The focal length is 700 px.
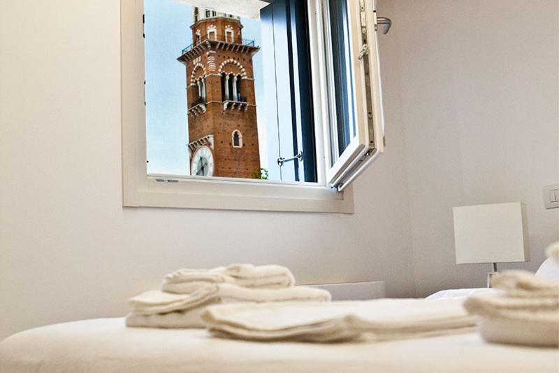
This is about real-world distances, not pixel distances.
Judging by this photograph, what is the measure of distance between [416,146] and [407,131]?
0.36 ft

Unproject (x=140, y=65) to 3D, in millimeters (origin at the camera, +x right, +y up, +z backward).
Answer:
(-615, 533, -3098)

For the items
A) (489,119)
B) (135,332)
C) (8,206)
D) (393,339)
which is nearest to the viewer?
(393,339)

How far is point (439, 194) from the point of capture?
4086 mm

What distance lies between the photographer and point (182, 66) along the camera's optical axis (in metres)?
3.84

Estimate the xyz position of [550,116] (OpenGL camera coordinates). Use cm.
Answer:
(138, 35, -357)

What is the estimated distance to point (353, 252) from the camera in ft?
12.6

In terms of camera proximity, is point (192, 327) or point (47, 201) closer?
point (192, 327)

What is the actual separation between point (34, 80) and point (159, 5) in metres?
1.22

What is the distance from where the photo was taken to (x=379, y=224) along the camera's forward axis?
401 centimetres

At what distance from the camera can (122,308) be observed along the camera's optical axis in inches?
113

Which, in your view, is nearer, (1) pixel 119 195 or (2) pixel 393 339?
(2) pixel 393 339

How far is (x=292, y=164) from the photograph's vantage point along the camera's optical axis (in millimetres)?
3984

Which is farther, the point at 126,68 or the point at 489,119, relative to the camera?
the point at 489,119

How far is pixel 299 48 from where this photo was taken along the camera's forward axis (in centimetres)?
404

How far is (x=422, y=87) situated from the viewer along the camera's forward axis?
4188 mm

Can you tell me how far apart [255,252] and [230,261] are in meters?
0.15

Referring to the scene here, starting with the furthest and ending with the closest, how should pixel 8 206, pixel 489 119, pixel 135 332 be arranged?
pixel 489 119
pixel 8 206
pixel 135 332

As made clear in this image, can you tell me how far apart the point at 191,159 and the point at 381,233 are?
3.79 ft

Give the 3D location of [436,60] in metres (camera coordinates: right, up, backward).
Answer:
(0.92, 0.74, -4.14)

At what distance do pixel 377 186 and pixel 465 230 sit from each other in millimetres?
724

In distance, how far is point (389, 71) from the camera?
167 inches

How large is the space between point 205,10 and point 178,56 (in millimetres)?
386
